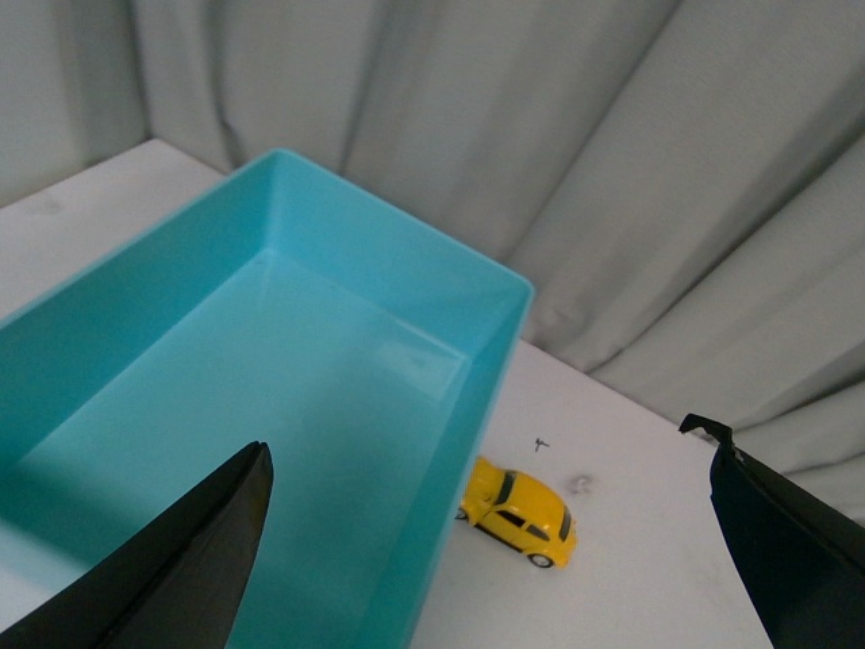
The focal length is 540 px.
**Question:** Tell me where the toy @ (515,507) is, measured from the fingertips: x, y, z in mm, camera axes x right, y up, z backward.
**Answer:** (49, -101, -274)

